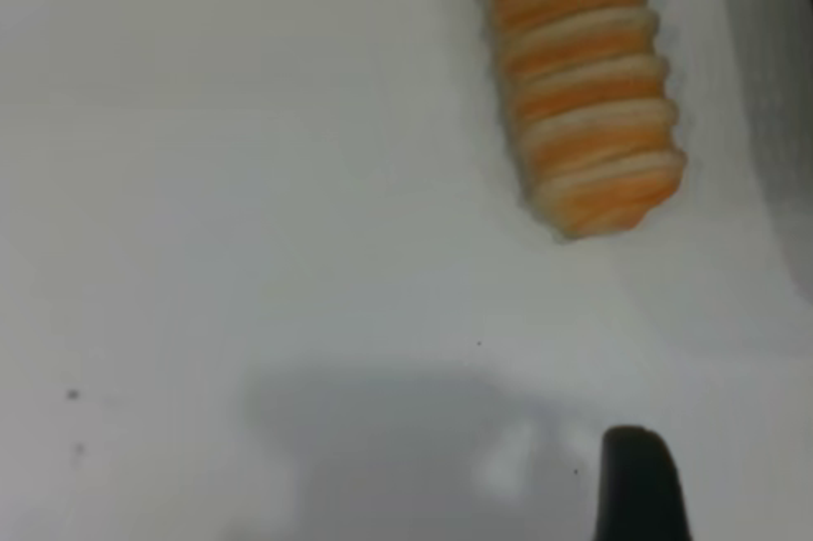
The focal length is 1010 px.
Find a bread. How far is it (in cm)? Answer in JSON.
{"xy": [579, 45], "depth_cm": 37.8}
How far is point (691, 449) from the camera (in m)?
0.396
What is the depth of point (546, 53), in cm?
38.1
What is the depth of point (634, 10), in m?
0.384
